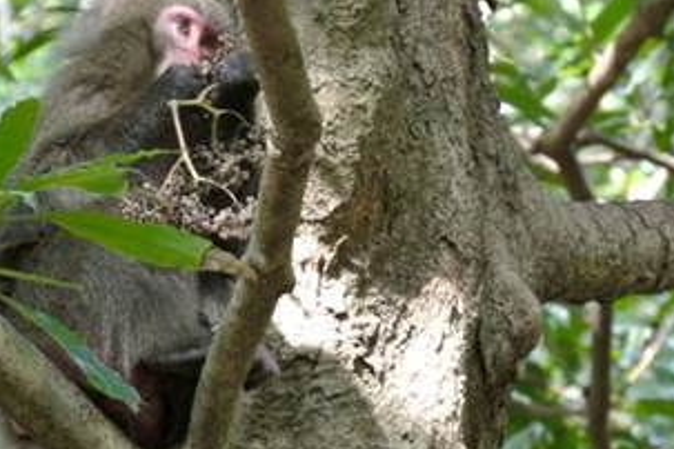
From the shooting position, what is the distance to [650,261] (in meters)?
6.36

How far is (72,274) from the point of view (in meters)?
6.35

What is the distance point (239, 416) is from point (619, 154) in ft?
14.3

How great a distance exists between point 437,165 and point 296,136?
181 cm

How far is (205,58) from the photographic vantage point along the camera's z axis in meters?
6.56

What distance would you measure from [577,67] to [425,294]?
479 centimetres

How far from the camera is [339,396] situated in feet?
16.8

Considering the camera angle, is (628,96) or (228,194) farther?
(628,96)

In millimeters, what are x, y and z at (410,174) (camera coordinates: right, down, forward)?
(108, -74, 5301)

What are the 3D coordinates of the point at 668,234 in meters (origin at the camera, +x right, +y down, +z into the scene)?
(0.59, 0.02, 6.42)

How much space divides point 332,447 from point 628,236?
54.4 inches

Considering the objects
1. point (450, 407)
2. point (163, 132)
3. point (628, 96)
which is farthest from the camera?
point (628, 96)

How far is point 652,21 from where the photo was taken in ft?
25.9

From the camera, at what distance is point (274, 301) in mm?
3807

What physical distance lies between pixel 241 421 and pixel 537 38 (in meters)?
11.6

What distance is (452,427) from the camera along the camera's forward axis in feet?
16.9

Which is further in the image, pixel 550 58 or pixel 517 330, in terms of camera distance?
pixel 550 58

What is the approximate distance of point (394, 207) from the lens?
17.2 ft

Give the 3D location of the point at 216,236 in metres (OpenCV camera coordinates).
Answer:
(-0.18, 0.02, 5.33)

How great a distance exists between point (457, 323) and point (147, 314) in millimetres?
1110

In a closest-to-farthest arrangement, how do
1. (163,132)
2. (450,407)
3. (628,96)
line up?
(450,407)
(163,132)
(628,96)

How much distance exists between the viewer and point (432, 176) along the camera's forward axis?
17.6ft

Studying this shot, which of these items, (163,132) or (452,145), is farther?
(163,132)
